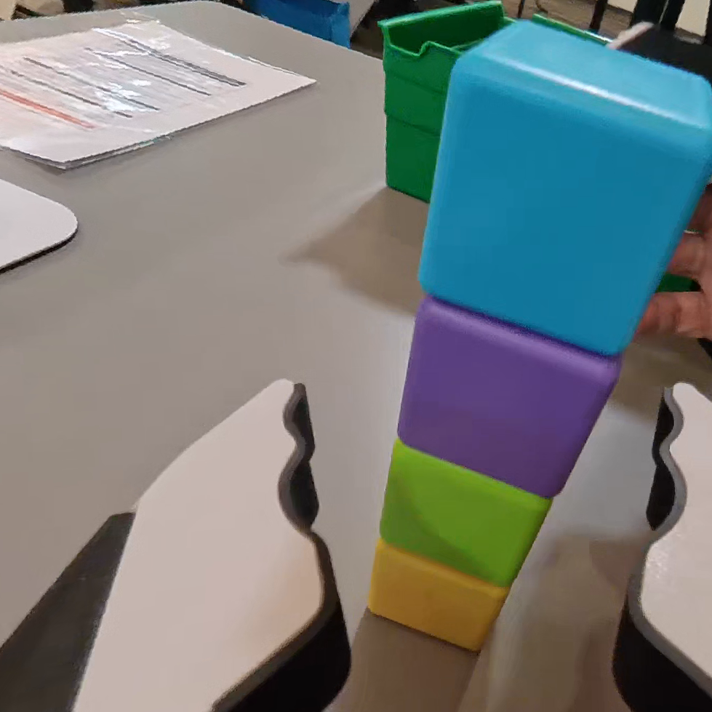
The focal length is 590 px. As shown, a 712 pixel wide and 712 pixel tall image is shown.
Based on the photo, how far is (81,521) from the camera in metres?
0.221

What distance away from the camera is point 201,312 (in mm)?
318

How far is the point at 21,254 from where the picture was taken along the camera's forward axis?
1.099ft

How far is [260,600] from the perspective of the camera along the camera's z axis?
0.076 meters

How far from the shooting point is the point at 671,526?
0.244 feet

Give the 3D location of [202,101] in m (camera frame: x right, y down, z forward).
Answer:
(-0.109, -0.197, 0.535)

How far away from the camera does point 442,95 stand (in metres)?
0.389

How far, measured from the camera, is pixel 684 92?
0.091 meters

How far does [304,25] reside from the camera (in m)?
2.712

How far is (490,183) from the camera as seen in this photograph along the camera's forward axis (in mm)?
96

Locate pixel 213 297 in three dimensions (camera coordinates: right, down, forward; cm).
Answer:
(-6.6, -2.7, 33.0)
